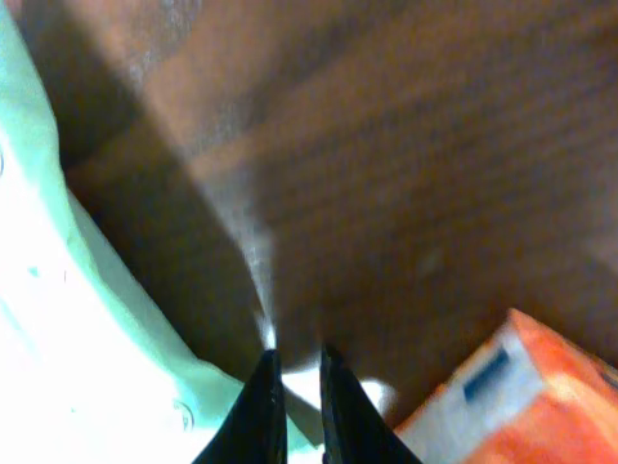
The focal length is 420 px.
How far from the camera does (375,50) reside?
2.84 inches

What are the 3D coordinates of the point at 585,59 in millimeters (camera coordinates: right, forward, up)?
(44, 67, 27)

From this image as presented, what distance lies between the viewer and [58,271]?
0.271 ft

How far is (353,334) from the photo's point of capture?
0.302 feet

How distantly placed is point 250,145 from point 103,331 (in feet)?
0.16

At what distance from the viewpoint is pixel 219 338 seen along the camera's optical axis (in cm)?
9.9

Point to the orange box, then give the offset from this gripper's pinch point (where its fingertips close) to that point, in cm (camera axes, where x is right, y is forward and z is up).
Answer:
[565,400], offset (4.6, -2.6, 0.7)

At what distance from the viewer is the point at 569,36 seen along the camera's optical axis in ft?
0.22

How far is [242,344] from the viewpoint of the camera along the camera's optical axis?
99 mm

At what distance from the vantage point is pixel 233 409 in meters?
0.07

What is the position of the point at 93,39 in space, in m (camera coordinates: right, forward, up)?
(-0.043, 0.081, 0.038)

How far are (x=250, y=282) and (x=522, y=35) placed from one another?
2.69 inches

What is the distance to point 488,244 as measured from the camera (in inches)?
3.14

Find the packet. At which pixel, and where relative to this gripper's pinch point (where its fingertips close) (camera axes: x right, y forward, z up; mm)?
(25,309), offset (-58, -6, 17)

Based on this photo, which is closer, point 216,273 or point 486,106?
point 486,106

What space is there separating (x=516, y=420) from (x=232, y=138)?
0.07 m

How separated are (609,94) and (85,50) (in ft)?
0.31
